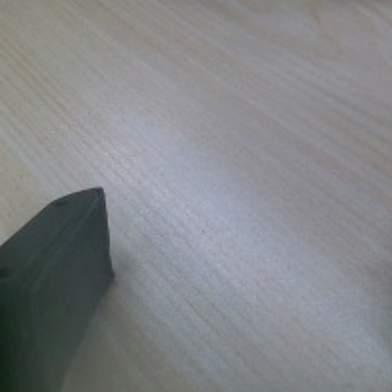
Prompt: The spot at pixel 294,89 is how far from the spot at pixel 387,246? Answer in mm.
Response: Roughly 55 millimetres.

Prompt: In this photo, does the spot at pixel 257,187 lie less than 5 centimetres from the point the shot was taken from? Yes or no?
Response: no

